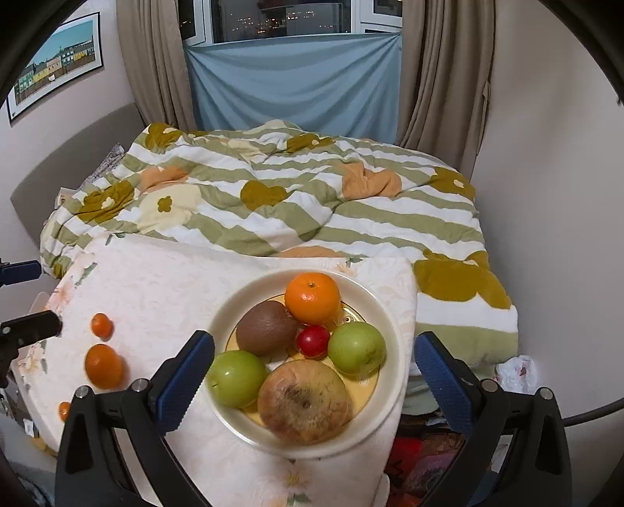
Query: If you measured from the camera, would the blue sheet at (293, 81) or the small red fruit at (312, 341) be closer?
Result: From the camera's viewpoint, the closer of the blue sheet at (293, 81) and the small red fruit at (312, 341) is the small red fruit.
Query: If you measured from the camera, would the kiwi at (266, 328) or the brownish apple at (303, 401) be closer?
Result: From the camera's viewpoint, the closer of the kiwi at (266, 328) and the brownish apple at (303, 401) is the brownish apple.
Query: If you measured from the camera, would the cream bowl at (394, 335) or the point at (365, 200) be closer?
Result: From the camera's viewpoint, the closer of the cream bowl at (394, 335) and the point at (365, 200) is the cream bowl at (394, 335).
Query: If you measured from the camera, would the point at (169, 208) or the point at (279, 143) be closer?
Result: From the camera's viewpoint, the closer of the point at (169, 208) and the point at (279, 143) is the point at (169, 208).
